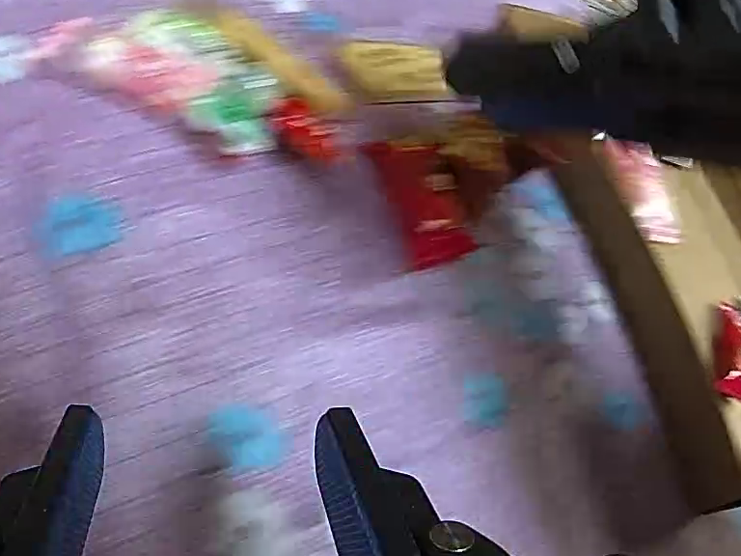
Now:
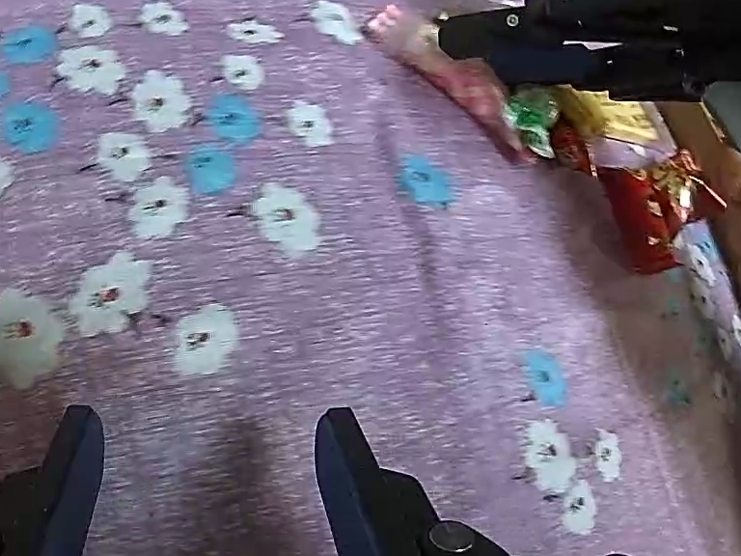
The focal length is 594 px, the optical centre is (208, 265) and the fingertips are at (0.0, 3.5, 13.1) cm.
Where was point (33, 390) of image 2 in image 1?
out of view
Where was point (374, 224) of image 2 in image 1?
[7, 292]
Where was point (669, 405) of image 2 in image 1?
[468, 428]
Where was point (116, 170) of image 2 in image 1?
out of view
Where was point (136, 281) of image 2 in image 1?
out of view
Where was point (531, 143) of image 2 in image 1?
[236, 140]
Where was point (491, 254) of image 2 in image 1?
[168, 295]
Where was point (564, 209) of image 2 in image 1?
[302, 211]
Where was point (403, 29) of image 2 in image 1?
[78, 44]
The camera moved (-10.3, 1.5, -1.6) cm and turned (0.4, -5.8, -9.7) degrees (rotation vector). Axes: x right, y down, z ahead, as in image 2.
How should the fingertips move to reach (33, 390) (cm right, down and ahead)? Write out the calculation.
Match in image 1: out of view, so can't triangulate
Depth: about 14.7 cm
Right of the camera: about -4.5 cm
Down from the camera: about 3.2 cm
From the fingertips = (right, down, depth) - fingertips = (-4.5, 3.2, 14.7) - (0.0, 3.5, 13.1) = (-4.5, -0.3, 1.6) cm
Between the fingers? no
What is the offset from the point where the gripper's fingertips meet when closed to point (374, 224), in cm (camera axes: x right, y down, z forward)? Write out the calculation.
Match in image 1: (7, 292)
Lens distortion: small
Corrected for the turn = (7, 292) rotated by (-0.4, 5.8, 9.7) degrees = (70, 267)
Disparity in x = 70 - 374 = -304 px
Pixels from centre = 70 - 208 = -138 px
Depth = (focal length * move right - pixels from centre * move ahead) / disparity = (594 * (-10.3) - (-138) * (-1.6)) / (-304) = (-6118.2 - 220.8) / (-304) = -6339 / (-304) = 20.9 cm
Right of the camera: about 6.0 cm
Down from the camera: about -1.5 cm
From the fingertips = (right, down, depth) - fingertips = (6.0, -1.5, 20.9) - (0.0, 3.5, 13.1) = (6.0, -5.0, 7.8) cm
Between the fingers? no
